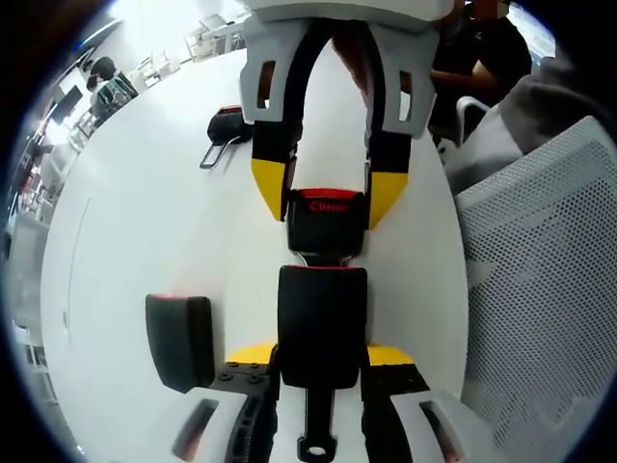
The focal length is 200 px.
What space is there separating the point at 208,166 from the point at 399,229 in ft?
0.57

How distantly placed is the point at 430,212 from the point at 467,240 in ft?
0.16

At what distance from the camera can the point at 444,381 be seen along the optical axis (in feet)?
0.36

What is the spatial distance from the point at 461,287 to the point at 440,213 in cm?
6.3

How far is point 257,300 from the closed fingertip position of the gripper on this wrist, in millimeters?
51

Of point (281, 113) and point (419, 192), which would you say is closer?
point (281, 113)

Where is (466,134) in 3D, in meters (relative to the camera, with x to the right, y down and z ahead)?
(0.457, -0.340, 0.436)

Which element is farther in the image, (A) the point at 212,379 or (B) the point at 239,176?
(B) the point at 239,176

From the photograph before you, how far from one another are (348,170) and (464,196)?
113 mm

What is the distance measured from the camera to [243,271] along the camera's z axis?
13.7 centimetres

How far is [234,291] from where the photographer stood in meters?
0.13

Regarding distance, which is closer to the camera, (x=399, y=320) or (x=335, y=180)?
(x=399, y=320)

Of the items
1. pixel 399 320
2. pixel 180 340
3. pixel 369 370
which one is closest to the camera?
pixel 369 370

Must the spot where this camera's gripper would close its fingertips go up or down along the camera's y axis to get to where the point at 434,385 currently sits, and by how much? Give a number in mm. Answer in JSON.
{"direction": "down", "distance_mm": 48}

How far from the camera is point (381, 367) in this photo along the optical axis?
0.07 meters

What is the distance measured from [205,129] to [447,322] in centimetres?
30.4

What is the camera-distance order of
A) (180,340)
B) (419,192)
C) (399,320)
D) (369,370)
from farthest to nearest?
(419,192)
(399,320)
(180,340)
(369,370)

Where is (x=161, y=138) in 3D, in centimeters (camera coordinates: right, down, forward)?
(-21.2, -14.4, 18.7)

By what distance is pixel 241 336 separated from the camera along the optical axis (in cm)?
12.4

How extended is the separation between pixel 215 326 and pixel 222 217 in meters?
0.08

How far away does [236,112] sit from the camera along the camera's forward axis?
16.0cm

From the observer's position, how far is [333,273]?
10.5 centimetres

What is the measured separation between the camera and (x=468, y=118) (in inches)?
15.28

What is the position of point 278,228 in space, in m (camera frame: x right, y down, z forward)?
(-0.029, -0.012, 0.146)

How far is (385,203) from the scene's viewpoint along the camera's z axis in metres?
0.11

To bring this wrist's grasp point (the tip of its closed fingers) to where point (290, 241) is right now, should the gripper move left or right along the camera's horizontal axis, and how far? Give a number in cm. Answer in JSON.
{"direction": "left", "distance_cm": 2.0}

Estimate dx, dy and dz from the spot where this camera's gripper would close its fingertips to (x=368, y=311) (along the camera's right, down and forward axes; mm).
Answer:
(30, -14, 12)
